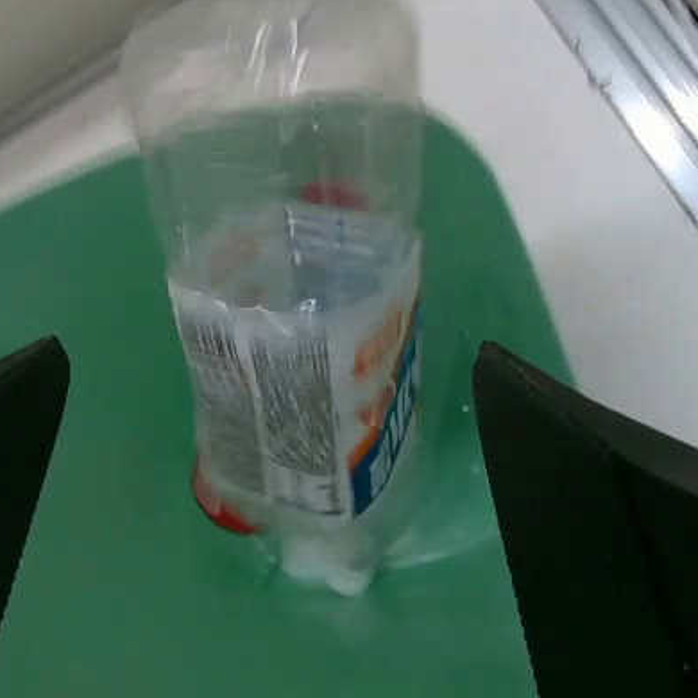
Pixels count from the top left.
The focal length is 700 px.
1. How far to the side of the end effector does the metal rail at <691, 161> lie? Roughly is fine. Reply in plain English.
25 centimeters right or so.
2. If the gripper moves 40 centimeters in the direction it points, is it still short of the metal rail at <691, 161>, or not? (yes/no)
no
